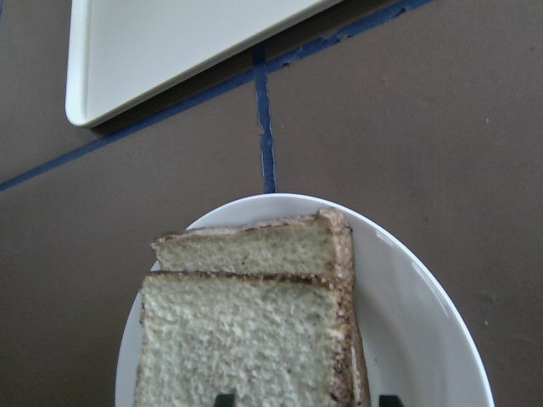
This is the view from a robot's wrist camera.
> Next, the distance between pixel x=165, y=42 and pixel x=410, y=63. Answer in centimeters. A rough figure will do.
21
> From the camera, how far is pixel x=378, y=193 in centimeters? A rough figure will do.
21
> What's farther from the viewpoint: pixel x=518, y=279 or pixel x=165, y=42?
pixel x=165, y=42
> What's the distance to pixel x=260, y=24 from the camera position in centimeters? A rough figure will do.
28
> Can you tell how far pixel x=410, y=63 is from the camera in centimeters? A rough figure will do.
22
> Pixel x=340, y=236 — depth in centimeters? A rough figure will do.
17
